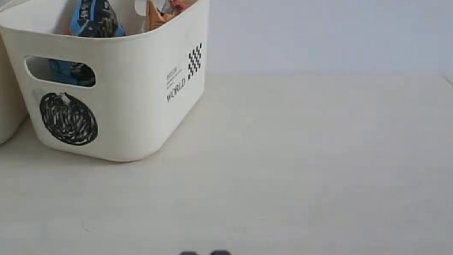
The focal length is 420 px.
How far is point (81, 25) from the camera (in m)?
0.496
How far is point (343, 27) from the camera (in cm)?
61.9
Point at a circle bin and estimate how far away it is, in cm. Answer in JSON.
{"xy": [135, 107], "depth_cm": 42.5}
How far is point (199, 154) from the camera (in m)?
0.481
